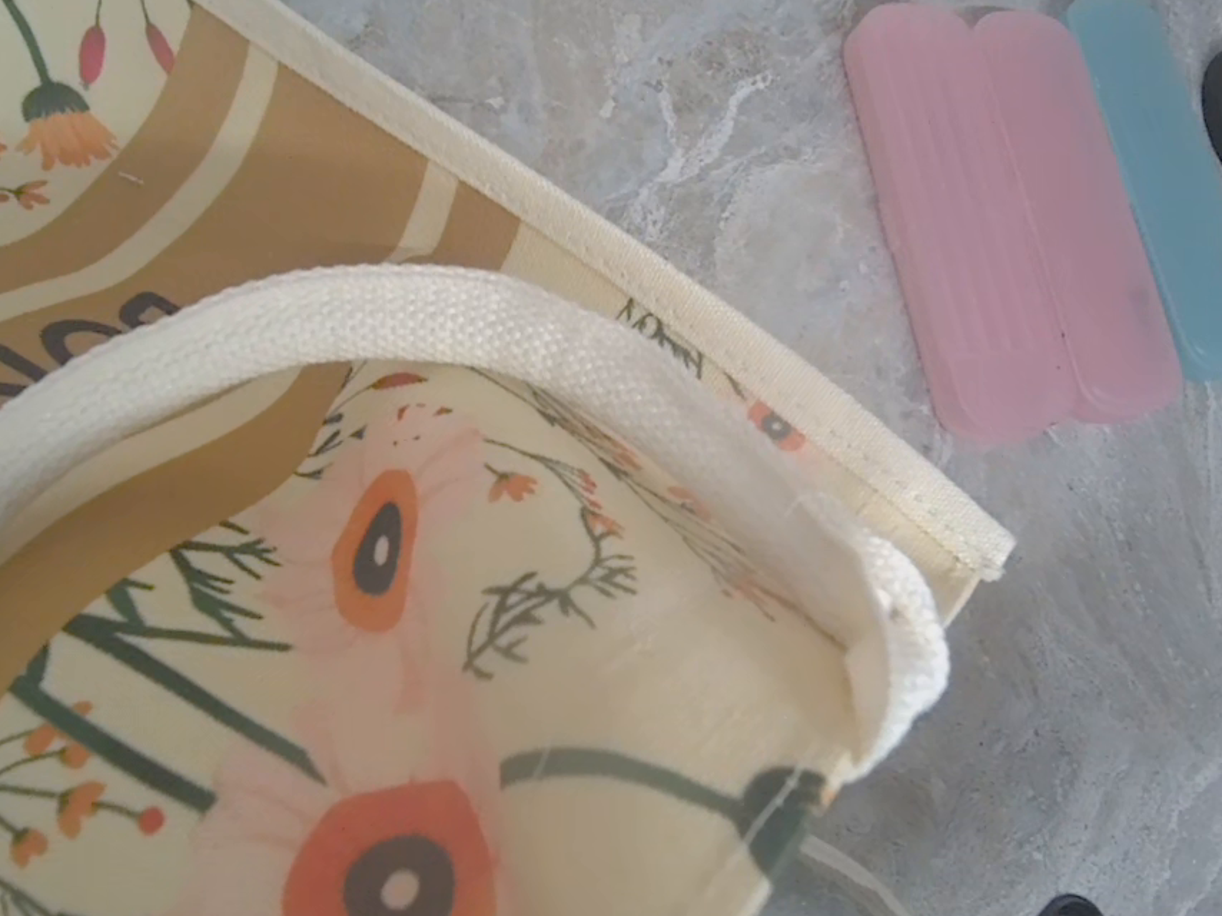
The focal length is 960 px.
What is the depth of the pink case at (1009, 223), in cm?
47.7
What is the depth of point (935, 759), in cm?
42.0
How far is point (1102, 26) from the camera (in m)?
0.564
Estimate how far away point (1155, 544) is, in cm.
49.3
